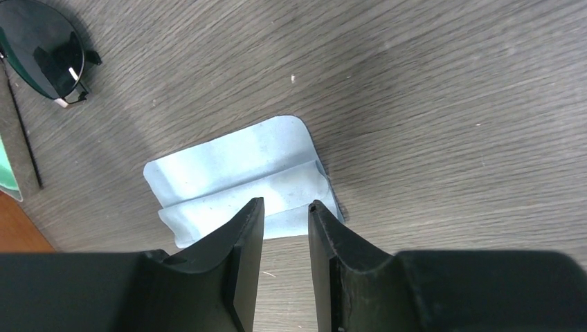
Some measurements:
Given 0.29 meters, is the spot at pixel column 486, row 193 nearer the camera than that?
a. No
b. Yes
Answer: b. Yes
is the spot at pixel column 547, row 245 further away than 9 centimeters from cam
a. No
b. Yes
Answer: b. Yes
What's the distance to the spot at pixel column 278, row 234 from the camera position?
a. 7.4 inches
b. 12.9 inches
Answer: a. 7.4 inches
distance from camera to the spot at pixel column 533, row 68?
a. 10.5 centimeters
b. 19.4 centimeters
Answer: a. 10.5 centimeters
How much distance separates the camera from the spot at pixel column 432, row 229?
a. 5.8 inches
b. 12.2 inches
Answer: a. 5.8 inches
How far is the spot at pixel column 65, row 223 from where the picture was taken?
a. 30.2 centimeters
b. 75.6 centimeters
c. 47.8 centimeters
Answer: a. 30.2 centimeters
